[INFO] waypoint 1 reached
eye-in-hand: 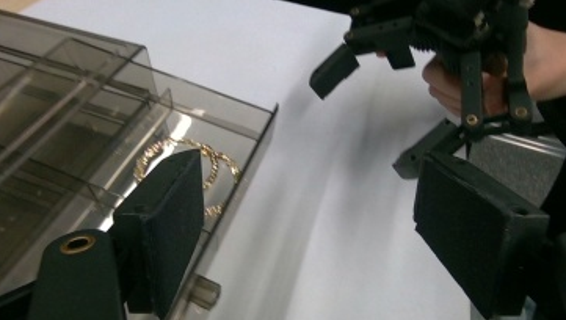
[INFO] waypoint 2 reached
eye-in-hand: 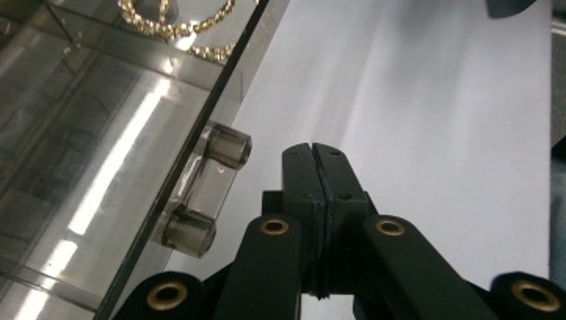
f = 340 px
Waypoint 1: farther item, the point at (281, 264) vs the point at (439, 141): The point at (281, 264).
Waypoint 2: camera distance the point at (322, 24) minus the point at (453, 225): 4.7 cm.
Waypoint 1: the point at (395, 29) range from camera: 23.6 cm.
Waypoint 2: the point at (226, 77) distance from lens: 8.8 cm.
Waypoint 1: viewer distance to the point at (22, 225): 15.2 cm.
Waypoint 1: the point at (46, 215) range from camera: 16.4 cm.
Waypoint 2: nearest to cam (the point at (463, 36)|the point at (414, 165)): The point at (414, 165).
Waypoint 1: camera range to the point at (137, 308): 7.5 cm.
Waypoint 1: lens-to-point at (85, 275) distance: 5.8 cm.
